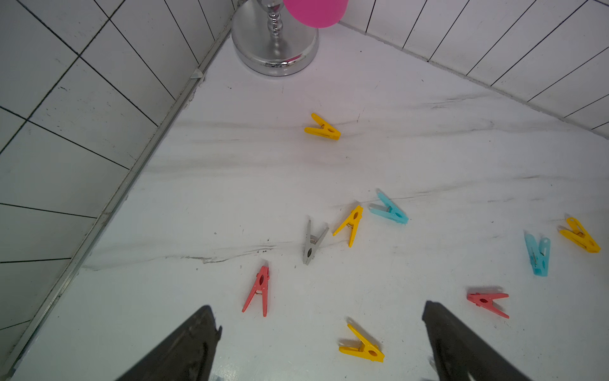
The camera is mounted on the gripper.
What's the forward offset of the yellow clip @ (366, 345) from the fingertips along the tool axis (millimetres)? 94
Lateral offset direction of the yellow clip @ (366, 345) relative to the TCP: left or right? right
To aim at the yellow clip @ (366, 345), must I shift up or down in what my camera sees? down
